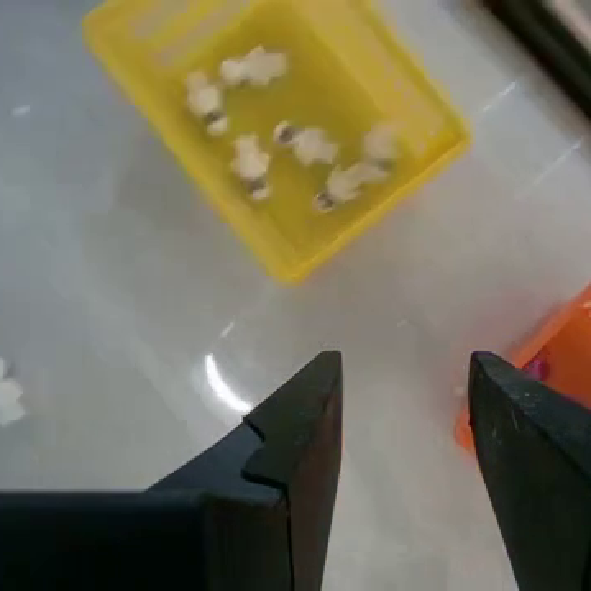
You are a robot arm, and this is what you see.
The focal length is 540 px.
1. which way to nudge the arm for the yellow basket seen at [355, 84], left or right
left
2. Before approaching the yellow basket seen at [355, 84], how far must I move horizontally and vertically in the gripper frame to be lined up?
0.018 metres left and 0.059 metres up
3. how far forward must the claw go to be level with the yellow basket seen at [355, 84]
approximately 0.217 metres
